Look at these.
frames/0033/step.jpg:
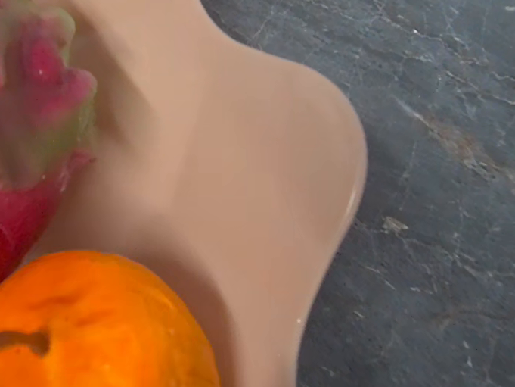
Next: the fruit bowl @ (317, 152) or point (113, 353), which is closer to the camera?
point (113, 353)
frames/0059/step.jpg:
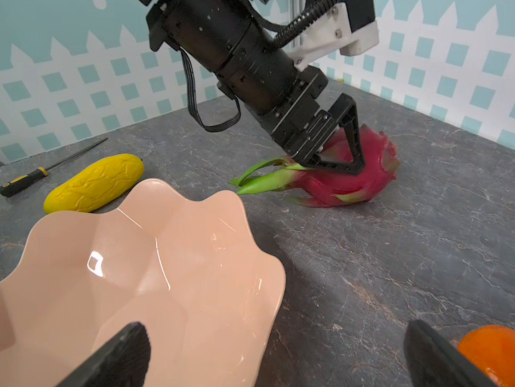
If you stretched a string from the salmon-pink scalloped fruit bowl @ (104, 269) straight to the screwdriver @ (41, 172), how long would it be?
about 277 mm
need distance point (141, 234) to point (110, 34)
about 451 mm
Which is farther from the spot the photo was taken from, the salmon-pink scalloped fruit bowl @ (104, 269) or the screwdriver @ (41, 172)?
the screwdriver
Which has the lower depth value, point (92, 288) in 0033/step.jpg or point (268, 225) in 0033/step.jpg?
point (92, 288) in 0033/step.jpg
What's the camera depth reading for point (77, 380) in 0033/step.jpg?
about 96 mm
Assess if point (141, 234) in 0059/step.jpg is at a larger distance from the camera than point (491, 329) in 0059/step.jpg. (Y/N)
Y
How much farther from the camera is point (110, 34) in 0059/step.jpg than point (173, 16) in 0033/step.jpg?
401 mm
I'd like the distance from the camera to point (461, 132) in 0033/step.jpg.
about 219 mm
